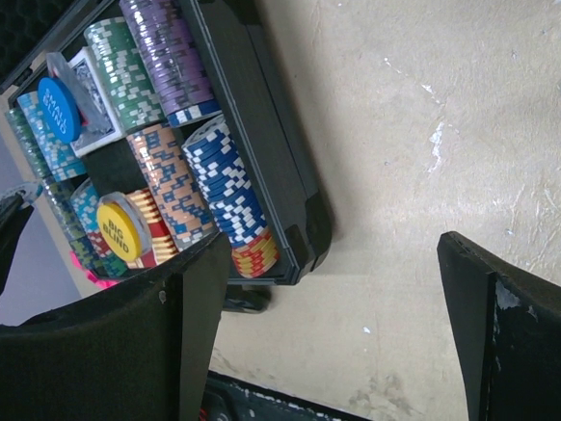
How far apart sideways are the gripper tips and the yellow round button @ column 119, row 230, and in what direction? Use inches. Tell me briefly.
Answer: Approximately 6.6 inches left.
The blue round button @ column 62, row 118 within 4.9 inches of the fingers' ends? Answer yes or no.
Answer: no
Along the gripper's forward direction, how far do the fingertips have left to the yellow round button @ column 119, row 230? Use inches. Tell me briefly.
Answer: Around 3.9 inches to go.
